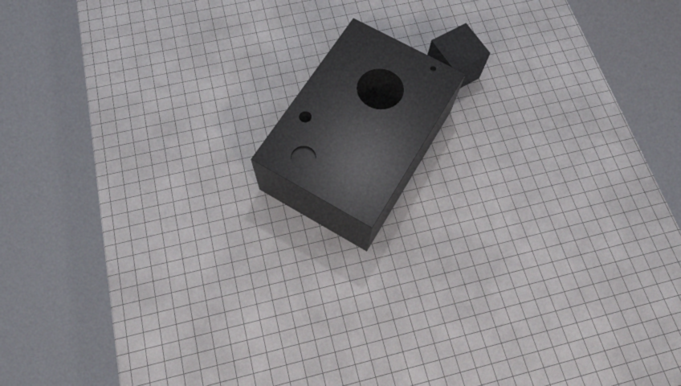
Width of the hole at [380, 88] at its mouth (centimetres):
4.7
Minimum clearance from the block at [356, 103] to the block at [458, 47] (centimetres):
1.6
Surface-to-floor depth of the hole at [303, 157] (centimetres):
0.3
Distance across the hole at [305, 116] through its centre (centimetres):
1.2
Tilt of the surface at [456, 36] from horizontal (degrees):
0
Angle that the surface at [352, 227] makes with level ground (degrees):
90
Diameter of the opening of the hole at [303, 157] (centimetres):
2.4
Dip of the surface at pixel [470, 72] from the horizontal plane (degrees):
90
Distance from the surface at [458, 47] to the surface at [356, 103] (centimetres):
14.5
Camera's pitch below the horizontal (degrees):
68
